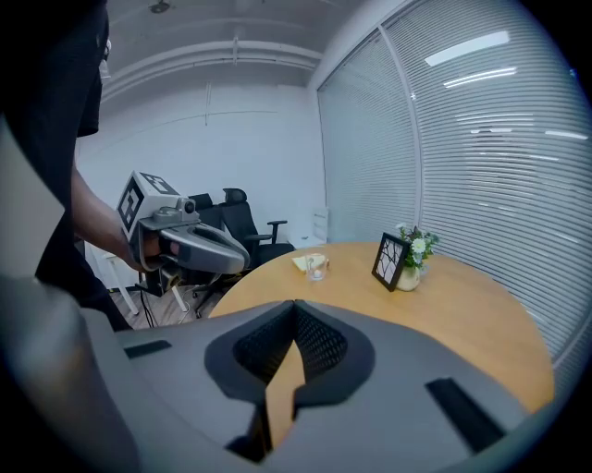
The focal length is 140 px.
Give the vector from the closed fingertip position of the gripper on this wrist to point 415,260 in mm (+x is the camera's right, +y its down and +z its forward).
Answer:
(311, 17, 186)

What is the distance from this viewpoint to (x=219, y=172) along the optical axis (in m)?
1.48

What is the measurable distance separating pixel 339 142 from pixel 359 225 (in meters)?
0.89

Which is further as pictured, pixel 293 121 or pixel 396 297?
pixel 293 121

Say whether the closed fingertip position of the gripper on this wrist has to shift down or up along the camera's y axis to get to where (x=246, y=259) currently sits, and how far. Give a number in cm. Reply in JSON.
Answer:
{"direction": "up", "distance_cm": 2.3}

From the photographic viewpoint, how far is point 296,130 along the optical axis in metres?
1.58

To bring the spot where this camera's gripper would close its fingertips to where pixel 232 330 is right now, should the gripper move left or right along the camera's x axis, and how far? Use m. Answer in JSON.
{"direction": "left", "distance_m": 0.024}

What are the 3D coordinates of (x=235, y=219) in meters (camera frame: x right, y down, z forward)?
(-0.647, -0.151, 1.382)

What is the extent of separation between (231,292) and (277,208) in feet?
4.82

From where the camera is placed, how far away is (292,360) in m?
0.21

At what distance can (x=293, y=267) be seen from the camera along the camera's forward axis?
1.841ft

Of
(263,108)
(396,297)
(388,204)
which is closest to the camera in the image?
(396,297)

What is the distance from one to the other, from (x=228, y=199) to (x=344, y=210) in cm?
121.8

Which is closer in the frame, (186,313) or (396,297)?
(396,297)

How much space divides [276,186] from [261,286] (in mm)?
1490

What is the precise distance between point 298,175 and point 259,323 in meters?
1.85

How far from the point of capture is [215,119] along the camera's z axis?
1.31 m

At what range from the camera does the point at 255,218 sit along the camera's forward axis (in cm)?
173.0

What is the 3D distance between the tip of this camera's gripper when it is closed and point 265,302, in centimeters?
30.9

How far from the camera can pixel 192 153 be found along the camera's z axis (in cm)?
132.4

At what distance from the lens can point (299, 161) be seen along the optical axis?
1.68 meters

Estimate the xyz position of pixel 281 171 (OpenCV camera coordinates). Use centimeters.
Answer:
(-19.9, -79.1, 166.9)

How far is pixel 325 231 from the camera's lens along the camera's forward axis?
1.80m

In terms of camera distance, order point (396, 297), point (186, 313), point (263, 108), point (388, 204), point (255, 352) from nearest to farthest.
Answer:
point (255, 352), point (396, 297), point (388, 204), point (186, 313), point (263, 108)

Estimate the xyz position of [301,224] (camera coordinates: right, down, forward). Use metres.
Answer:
(0.051, -0.125, 1.945)

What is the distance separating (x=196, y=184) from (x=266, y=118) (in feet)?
3.98

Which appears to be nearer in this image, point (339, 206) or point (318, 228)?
point (339, 206)
